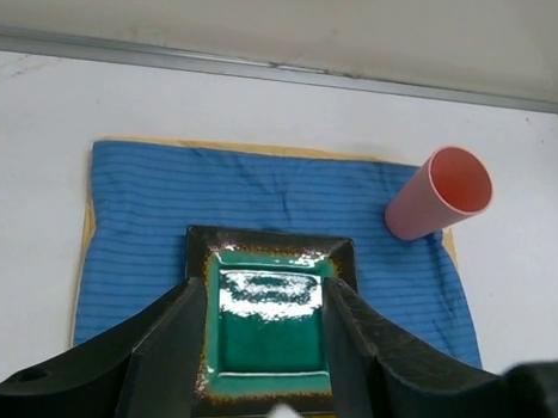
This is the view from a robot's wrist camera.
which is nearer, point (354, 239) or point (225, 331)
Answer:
point (225, 331)
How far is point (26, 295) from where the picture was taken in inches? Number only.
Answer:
18
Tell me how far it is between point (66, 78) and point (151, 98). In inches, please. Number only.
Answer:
4
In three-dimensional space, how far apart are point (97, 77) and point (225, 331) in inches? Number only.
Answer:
14
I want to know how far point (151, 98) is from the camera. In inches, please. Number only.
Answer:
24
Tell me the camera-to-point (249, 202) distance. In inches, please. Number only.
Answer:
23
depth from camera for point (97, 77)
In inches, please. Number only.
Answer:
24
